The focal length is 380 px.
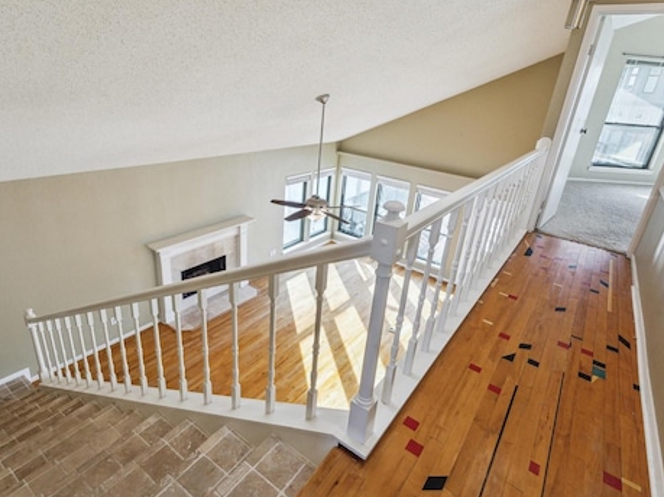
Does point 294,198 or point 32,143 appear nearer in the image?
point 32,143

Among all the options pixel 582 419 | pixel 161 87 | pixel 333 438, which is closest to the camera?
pixel 333 438

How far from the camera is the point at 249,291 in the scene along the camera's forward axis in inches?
256

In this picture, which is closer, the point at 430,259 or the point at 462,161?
the point at 430,259

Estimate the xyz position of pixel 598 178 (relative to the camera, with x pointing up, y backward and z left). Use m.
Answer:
(1.18, -6.47, -4.41)

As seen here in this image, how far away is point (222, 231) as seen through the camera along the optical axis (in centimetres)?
581

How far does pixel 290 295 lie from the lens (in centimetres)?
638

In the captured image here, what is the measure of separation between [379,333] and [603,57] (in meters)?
3.84

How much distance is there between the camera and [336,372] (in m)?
4.84

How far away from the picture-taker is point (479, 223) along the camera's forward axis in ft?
6.90

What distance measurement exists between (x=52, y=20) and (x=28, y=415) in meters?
2.90

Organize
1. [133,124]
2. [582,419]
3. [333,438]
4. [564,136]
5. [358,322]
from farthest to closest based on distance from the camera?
[358,322] > [564,136] > [133,124] > [582,419] > [333,438]

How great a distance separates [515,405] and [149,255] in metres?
4.69

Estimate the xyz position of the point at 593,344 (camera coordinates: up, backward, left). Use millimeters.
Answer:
(-535, -2245, -1470)

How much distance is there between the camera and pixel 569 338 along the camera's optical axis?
226 cm

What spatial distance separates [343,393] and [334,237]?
15.0 feet

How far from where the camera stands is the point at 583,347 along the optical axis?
2.21 metres

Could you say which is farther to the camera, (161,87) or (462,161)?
(462,161)

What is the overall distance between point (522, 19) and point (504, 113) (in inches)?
108

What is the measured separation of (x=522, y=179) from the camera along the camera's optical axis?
2.91m

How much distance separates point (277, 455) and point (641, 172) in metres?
7.58

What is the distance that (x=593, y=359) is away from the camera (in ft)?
6.97

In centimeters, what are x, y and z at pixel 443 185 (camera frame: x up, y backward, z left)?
(112, -678, -195)
